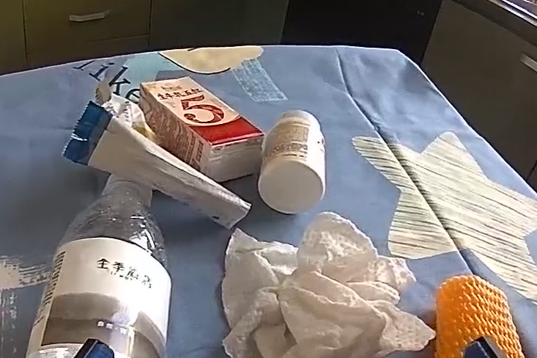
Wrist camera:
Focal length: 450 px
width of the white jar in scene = 4.5 centimetres.
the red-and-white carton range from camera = 31.8 centimetres.
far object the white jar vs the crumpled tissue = The white jar.
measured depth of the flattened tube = 27.3 centimetres.
